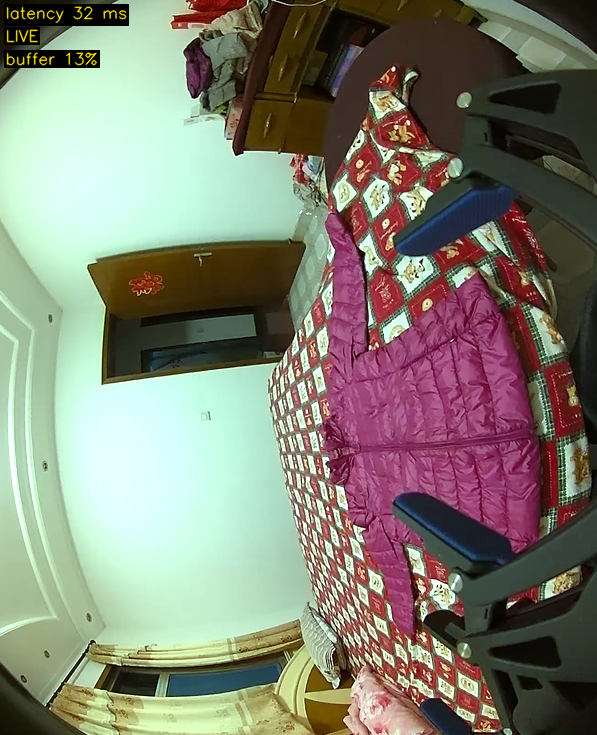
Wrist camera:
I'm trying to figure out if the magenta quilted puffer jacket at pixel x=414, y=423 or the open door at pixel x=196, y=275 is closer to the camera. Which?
The magenta quilted puffer jacket
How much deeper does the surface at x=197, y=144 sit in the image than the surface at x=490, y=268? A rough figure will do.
About 956 mm
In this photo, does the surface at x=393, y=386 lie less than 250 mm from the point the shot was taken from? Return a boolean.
False
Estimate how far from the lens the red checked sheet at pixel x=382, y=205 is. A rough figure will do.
About 468 mm
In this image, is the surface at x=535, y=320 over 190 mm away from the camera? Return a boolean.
True
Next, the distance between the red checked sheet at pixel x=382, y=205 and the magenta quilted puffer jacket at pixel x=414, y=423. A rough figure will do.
About 415 mm
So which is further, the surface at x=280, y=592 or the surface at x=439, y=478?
The surface at x=280, y=592
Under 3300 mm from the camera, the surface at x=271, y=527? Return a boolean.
True
